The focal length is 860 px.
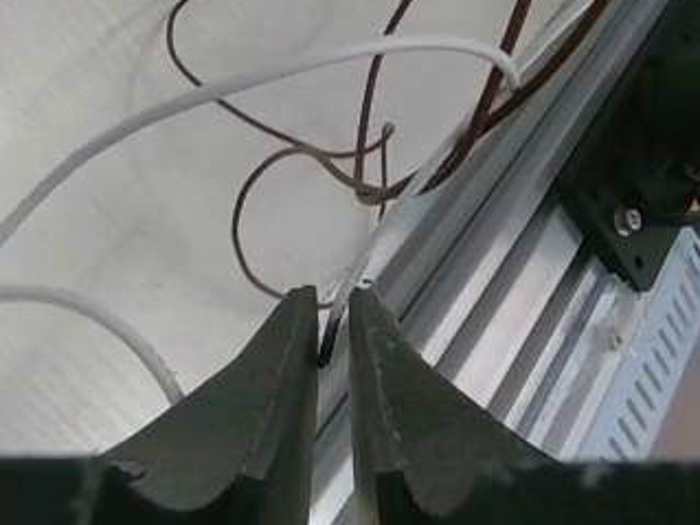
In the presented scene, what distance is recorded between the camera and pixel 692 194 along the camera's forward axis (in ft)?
1.372

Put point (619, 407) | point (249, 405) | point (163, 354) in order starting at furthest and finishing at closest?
point (619, 407) → point (163, 354) → point (249, 405)

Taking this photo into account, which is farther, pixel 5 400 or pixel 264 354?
pixel 5 400

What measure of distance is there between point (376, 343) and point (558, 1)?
1.113ft

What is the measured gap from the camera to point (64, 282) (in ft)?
0.771

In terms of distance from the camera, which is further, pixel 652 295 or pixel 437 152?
pixel 652 295

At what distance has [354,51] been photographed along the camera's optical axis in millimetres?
307

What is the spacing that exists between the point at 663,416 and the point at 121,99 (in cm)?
29.0

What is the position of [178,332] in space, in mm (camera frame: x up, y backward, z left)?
(-20, -255, 51)

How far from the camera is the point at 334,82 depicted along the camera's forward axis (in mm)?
309

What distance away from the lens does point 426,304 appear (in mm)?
326

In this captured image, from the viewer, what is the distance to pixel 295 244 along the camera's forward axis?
286 millimetres

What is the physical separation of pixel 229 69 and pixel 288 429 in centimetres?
20.1

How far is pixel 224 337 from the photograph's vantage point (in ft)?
0.870

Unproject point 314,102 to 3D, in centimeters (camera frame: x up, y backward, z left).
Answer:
(5.7, -30.1, 1.2)

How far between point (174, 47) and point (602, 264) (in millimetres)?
224

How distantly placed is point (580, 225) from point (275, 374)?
304 millimetres

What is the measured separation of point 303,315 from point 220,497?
6.6 centimetres

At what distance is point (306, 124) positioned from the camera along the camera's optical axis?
0.976 ft

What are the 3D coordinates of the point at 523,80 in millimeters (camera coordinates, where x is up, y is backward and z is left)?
(82, -383, -78)

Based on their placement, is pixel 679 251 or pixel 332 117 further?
pixel 679 251

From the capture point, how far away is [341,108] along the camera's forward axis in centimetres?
30.8

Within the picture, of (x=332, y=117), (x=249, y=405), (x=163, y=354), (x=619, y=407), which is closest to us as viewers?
(x=249, y=405)
